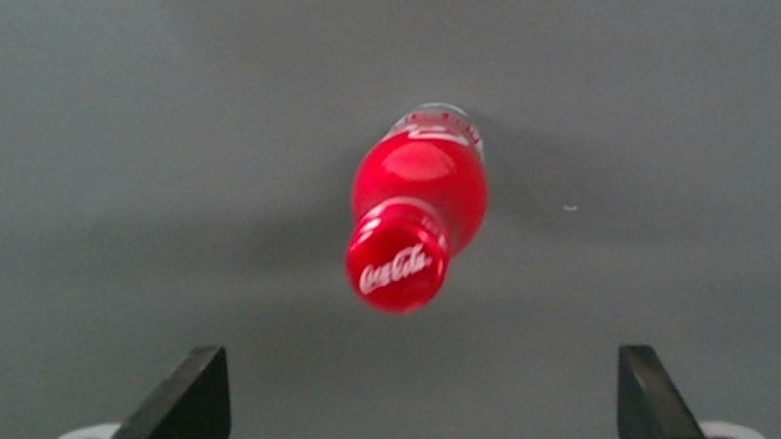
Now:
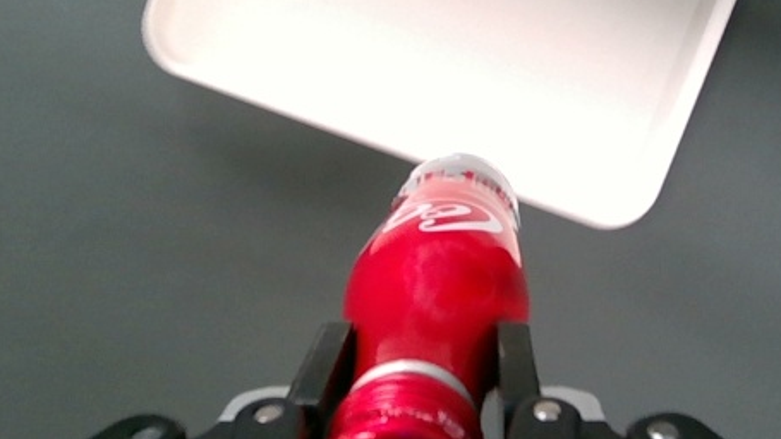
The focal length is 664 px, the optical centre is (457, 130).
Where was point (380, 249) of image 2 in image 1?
moved
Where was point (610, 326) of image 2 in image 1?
out of view
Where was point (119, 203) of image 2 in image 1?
[133, 167]
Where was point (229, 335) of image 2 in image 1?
[333, 283]
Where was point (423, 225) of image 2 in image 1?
moved
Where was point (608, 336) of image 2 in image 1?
out of view
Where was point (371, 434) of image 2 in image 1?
moved
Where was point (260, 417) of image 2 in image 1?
on the gripper
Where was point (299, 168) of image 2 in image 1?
[340, 30]
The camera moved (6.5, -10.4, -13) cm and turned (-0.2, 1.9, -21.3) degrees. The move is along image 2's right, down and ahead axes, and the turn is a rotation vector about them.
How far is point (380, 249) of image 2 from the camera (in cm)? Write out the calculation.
In image 1: it moved, so can't triangulate
Depth by eye ≈ 17.6 cm
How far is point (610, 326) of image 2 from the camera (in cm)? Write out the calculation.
In image 1: out of view, so can't triangulate
Depth by eye ≈ 48.8 cm
